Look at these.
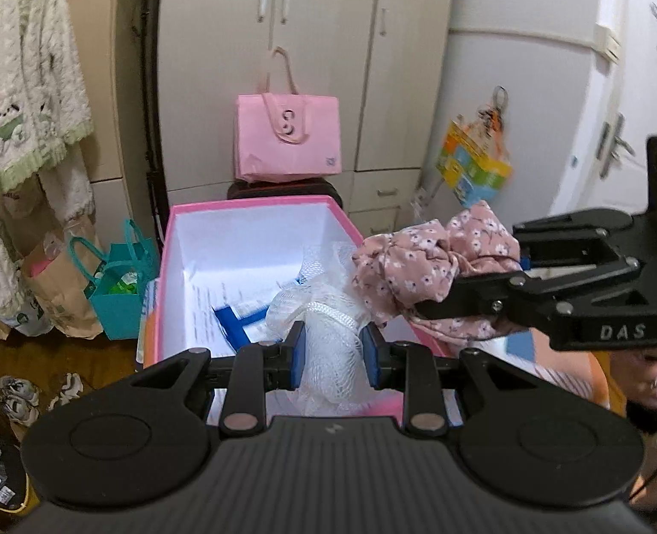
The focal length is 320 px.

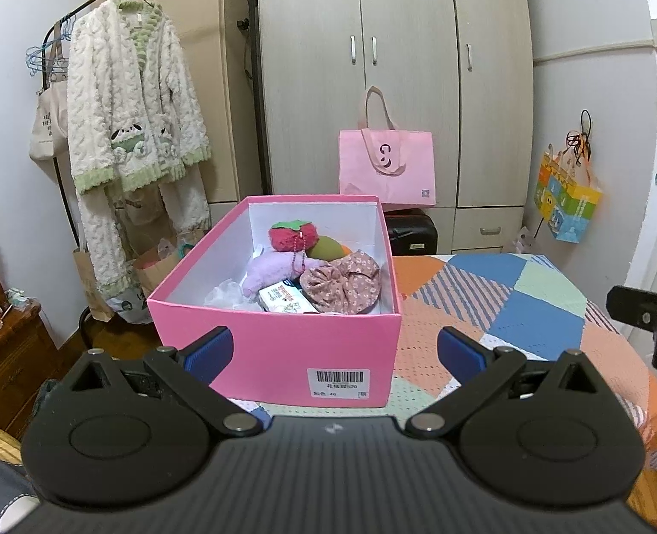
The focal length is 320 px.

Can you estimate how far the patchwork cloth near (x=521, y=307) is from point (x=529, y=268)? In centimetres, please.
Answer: Roughly 13 cm in a straight line.
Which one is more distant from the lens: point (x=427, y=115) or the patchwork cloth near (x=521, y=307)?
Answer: It would be point (x=427, y=115).
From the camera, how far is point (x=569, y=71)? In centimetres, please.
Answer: Close to 71 cm.
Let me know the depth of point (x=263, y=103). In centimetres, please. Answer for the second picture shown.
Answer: About 100 cm.
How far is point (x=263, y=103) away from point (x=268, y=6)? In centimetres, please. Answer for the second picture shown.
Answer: It's about 37 cm.
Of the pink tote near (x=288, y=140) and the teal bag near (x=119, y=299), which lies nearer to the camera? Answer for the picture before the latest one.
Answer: The nearer one is the teal bag.
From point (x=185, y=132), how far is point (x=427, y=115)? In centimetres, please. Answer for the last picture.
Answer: Around 86 cm.
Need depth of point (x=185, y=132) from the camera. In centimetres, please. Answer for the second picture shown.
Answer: Somewhere near 97 cm.
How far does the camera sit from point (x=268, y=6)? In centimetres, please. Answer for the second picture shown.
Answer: 82 cm or so.
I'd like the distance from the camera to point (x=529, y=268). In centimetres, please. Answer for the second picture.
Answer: Looks like 47 cm.
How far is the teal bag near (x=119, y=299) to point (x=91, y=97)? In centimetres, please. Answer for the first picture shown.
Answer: About 67 cm apart.
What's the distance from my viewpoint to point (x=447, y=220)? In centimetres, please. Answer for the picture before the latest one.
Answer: Its depth is about 126 cm.
